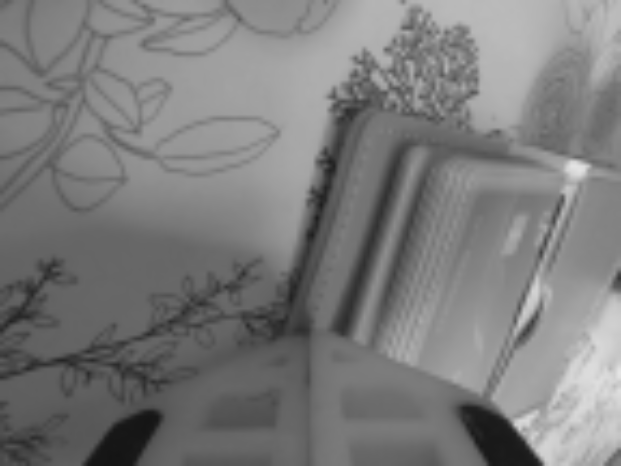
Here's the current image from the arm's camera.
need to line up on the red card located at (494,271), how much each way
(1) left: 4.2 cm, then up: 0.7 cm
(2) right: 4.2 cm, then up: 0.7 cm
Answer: 2
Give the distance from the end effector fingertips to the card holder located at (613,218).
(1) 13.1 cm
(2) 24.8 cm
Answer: 1
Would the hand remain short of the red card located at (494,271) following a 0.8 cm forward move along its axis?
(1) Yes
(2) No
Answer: 1
